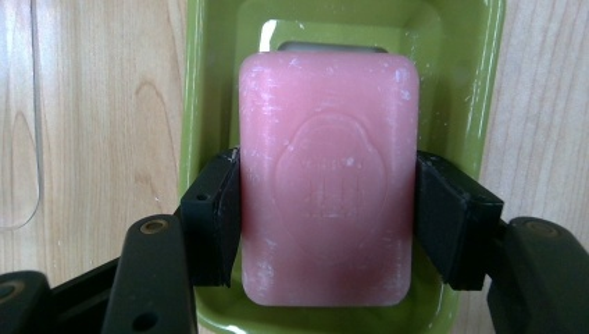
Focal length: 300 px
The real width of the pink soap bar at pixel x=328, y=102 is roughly 4.5cm.
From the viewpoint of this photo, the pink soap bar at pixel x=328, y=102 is 7.3cm away.
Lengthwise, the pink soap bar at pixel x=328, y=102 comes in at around 6.7cm.
